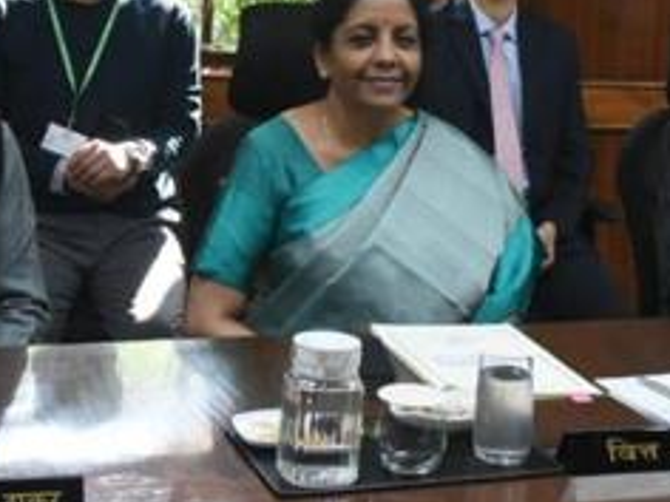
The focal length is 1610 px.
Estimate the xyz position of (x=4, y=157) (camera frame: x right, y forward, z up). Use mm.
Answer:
(-513, 2471, 145)

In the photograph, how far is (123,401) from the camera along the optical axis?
188 centimetres

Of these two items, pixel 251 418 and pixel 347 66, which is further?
pixel 347 66

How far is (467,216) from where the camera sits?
2.54m

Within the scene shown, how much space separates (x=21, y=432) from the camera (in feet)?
5.70

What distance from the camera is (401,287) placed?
8.04ft

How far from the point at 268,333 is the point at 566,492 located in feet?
2.97

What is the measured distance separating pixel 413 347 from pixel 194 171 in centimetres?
90

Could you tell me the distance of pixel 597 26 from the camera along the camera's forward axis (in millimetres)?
4695

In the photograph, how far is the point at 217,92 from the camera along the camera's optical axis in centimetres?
426

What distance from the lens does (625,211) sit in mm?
3220

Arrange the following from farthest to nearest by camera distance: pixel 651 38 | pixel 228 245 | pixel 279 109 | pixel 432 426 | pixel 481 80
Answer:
1. pixel 651 38
2. pixel 481 80
3. pixel 279 109
4. pixel 228 245
5. pixel 432 426

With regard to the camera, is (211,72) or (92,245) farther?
(211,72)

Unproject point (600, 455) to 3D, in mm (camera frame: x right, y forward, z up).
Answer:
(281, 1729, -216)

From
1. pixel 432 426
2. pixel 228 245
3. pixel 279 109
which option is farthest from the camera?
pixel 279 109

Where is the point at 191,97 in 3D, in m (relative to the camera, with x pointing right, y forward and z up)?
(-0.32, 3.61, 0.35)

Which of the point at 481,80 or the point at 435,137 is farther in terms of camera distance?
the point at 481,80

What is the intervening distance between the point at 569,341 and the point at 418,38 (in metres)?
0.63

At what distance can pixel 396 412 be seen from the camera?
5.68 feet

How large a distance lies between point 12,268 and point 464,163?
74 centimetres

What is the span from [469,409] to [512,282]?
2.48ft

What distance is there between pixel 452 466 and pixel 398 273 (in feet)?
2.52

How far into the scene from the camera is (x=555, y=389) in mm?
2023
